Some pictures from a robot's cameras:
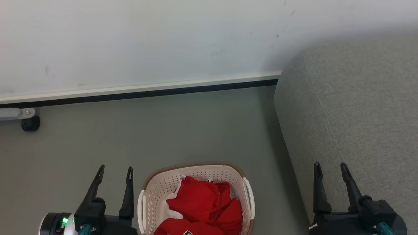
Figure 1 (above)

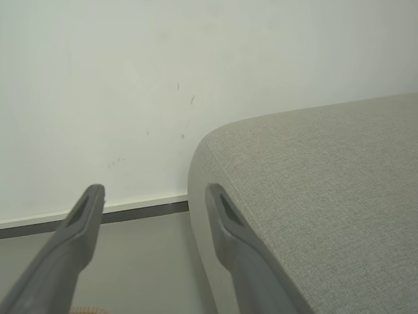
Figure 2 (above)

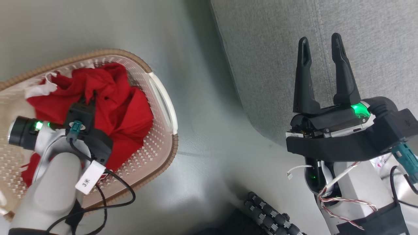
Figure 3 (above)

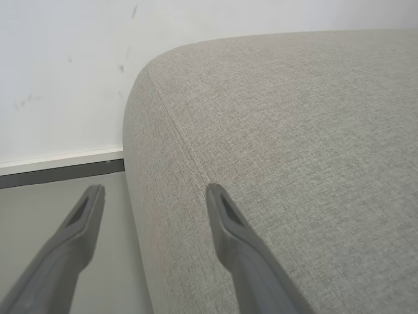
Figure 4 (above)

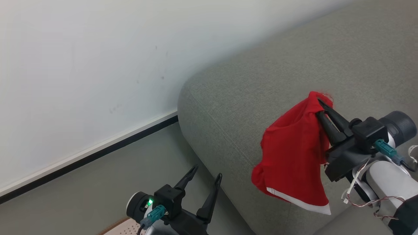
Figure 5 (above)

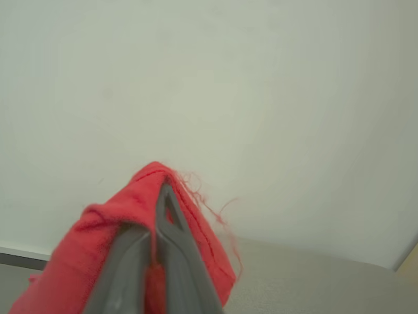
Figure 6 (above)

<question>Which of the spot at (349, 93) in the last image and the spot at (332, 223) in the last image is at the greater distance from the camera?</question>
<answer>The spot at (332, 223) in the last image, by depth.</answer>
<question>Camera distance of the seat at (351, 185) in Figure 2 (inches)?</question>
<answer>It's about 12.2 inches away.</answer>
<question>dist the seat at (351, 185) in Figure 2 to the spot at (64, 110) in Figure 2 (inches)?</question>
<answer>It comes to 23.0 inches.</answer>
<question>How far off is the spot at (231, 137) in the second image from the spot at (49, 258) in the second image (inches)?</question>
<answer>Roughly 16.5 inches.</answer>
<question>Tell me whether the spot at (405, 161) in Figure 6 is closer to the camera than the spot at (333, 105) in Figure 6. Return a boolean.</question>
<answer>false</answer>
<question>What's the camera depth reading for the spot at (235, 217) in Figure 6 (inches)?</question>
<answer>31.4 inches from the camera.</answer>
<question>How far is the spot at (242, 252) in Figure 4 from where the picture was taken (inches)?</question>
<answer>2.8 inches or so.</answer>
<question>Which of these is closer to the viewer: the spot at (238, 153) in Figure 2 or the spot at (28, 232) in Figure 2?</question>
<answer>The spot at (238, 153) in Figure 2 is closer to the camera.</answer>
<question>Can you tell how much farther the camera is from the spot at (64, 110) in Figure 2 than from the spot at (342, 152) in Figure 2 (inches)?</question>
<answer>My estimate is 8.0 inches.</answer>
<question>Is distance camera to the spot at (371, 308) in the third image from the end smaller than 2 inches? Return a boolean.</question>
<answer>false</answer>
